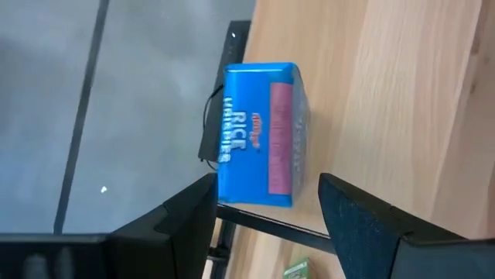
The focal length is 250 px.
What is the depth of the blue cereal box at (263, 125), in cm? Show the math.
Real size ≈ 6.9 cm
Edge pixels: (258, 203), (268, 63)
Size in pixels = √((268 - 258)² + (203 - 63)²) = 140 px
Distance from the camera = focal length · real size / size in pixels = 250 · 6.9 / 140 = 12.3 cm
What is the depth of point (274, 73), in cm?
12.1
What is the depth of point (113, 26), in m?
1.49
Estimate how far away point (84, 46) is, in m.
1.54
